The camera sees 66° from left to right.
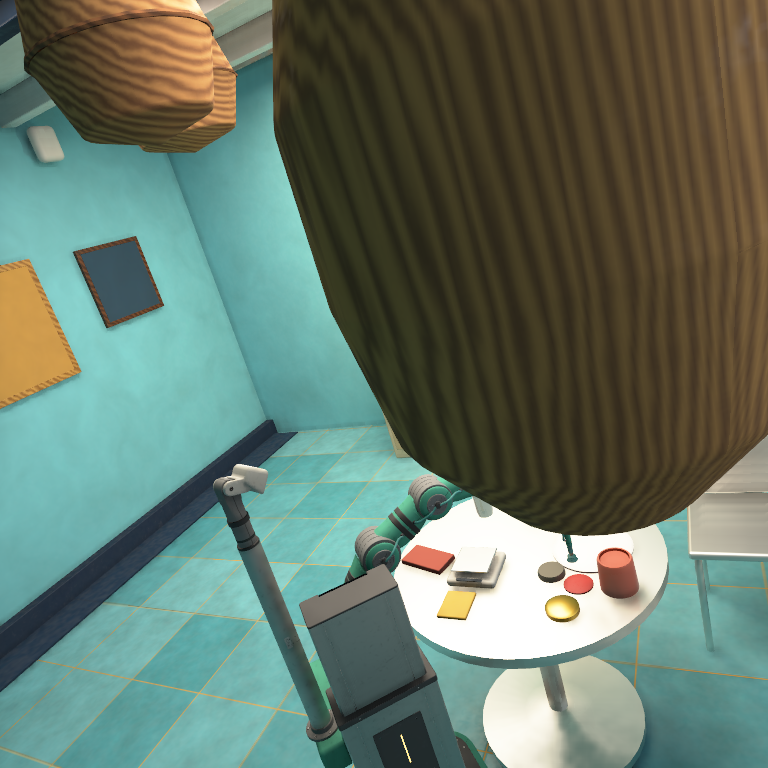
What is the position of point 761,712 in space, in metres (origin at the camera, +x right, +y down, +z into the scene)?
(1.325, 1.153, 2.078)

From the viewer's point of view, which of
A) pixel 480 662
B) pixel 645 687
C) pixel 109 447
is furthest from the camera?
pixel 109 447

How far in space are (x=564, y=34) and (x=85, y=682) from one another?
385.0cm

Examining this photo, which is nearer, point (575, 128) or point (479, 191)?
point (575, 128)

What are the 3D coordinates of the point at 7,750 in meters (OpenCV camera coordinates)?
(-1.879, 1.829, 2.955)

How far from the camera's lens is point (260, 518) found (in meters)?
4.534

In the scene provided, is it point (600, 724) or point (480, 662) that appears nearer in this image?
point (480, 662)

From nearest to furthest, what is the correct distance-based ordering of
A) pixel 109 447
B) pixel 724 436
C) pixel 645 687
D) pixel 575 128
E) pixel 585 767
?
1. pixel 575 128
2. pixel 724 436
3. pixel 585 767
4. pixel 645 687
5. pixel 109 447

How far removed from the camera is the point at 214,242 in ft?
18.435

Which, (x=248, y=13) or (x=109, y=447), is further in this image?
(x=109, y=447)

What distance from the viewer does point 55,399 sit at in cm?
427.5

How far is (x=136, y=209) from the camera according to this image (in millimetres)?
5075

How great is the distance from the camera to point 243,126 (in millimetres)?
5012

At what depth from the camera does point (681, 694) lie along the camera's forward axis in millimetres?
2225

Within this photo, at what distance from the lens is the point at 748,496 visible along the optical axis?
2421mm

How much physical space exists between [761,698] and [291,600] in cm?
231.7

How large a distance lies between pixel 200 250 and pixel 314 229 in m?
5.335

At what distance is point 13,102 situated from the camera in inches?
157.44

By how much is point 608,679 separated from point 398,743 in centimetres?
130.8

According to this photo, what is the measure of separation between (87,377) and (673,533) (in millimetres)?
4112

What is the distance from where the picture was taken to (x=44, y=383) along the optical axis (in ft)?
13.725

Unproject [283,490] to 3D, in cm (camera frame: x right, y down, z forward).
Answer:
(-83.0, 87.9, 488.7)

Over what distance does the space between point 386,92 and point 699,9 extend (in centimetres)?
26.9
